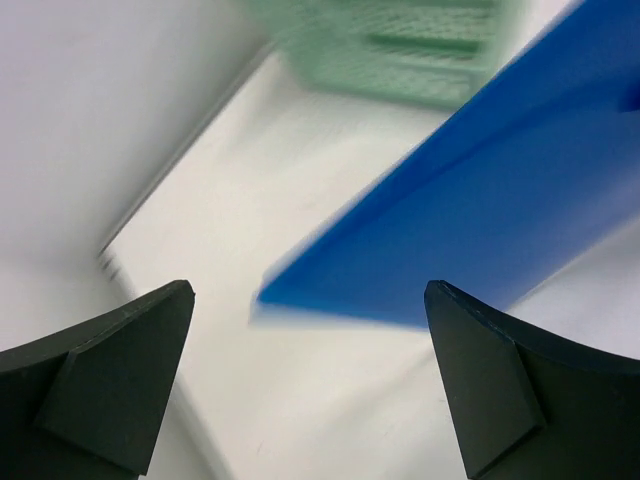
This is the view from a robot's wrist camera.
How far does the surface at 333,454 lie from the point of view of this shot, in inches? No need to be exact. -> Looks like 17 in.
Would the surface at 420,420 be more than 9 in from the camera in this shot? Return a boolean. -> true
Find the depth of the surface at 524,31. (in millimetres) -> It's about 447 mm away.
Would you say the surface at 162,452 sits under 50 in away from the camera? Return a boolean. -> true
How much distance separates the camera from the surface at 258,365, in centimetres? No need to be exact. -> Its depth is about 50 cm.
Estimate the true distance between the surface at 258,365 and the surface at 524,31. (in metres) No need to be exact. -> That's roughly 0.51 m.
